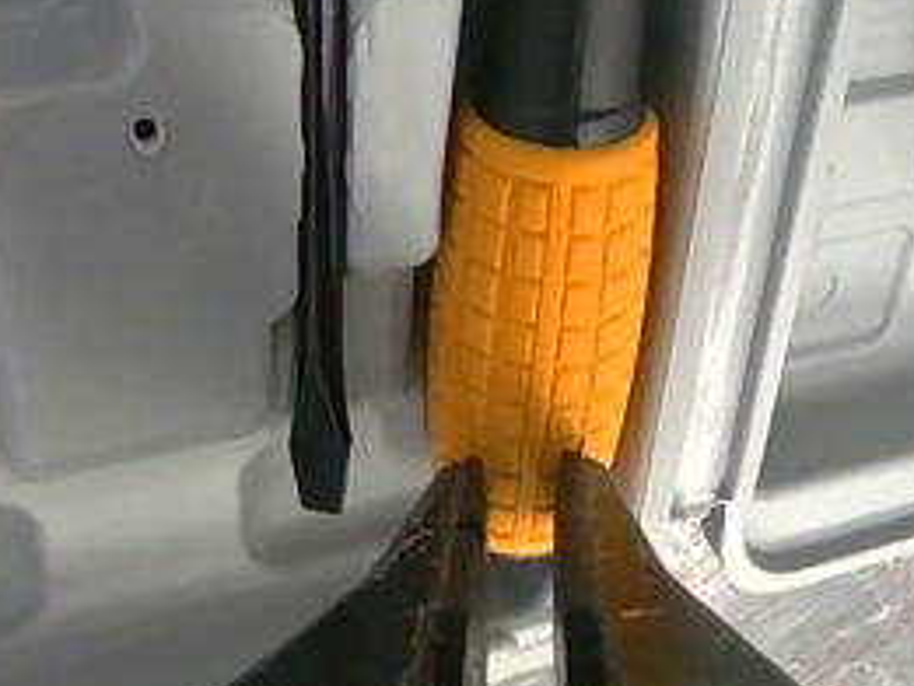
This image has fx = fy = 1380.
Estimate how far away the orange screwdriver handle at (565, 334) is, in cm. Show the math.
Actual span: about 2.1 cm
Edges: (433, 323), (639, 341)
Span in the image = sqrt((639 - 433)^2 + (341 - 323)^2) = 207 px
Depth = focal length * actual span / span in the image = 1380 * 2.1 / 207 = 14.0 cm
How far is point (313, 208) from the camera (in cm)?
12.7
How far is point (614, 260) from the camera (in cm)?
13.3
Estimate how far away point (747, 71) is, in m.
0.132
